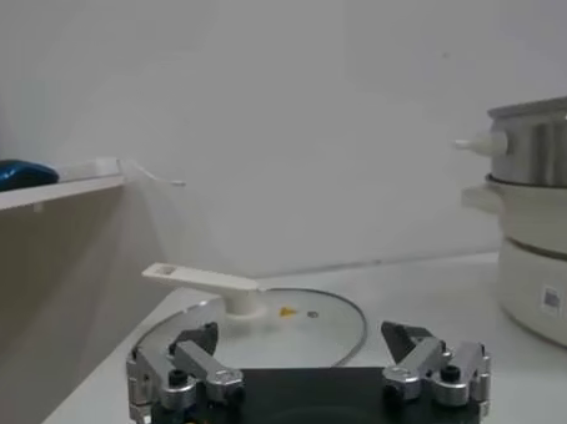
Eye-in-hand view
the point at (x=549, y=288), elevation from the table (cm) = 6
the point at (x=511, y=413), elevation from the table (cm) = 0
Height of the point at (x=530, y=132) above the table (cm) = 20
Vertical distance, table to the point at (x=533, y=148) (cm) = 19
